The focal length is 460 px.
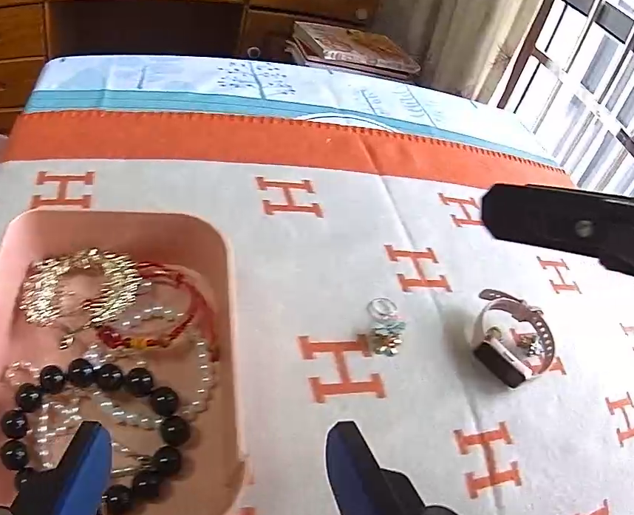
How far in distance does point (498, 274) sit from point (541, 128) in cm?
80.8

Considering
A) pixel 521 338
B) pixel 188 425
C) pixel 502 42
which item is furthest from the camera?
pixel 502 42

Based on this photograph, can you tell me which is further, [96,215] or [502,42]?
[502,42]

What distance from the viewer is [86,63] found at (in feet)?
1.370

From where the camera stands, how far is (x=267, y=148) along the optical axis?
0.376m

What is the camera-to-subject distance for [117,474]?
171 mm

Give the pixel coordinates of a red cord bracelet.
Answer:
(195,308)

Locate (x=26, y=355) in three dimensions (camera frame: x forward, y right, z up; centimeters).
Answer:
(19.7, -14.9, -4.9)

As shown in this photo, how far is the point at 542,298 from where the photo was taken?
0.353 meters

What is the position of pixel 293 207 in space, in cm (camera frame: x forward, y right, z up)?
(33.2, -1.6, 3.6)

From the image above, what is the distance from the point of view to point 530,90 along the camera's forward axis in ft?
3.255

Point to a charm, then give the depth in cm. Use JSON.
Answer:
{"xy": [384, 326], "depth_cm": 27.4}

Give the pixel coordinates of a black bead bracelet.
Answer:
(92, 403)

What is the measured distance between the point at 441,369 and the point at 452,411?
2.9 cm

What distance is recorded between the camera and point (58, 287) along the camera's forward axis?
229 millimetres

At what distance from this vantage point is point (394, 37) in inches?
42.49

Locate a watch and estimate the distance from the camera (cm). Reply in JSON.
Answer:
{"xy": [513, 337], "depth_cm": 30.8}

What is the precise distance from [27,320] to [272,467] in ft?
0.497

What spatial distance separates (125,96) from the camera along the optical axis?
0.384m

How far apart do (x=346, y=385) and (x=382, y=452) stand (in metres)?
0.043

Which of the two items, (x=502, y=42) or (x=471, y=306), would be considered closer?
(x=471, y=306)
